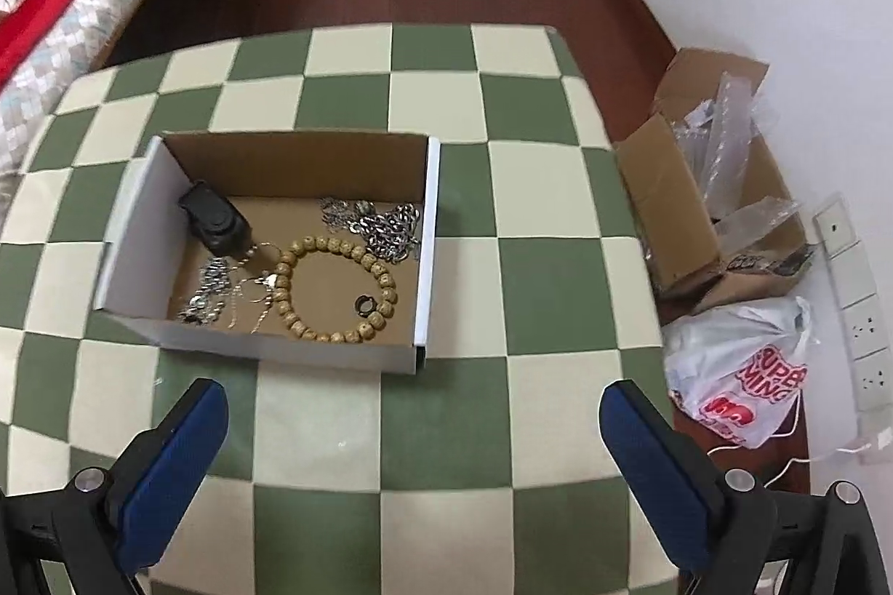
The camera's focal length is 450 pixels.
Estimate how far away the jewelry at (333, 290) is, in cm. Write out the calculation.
Real span ~ 7.9 cm
Opposite edges: (275, 283), (397, 298)
Span in the image = sqrt((397 - 275)**2 + (298 - 283)**2) = 123 px
Distance from the camera = focal length * real span / span in the image = 450 * 7.9 / 123 = 28.9 cm
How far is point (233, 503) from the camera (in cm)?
22.6
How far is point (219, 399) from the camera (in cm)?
10.3
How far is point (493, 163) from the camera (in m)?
0.33
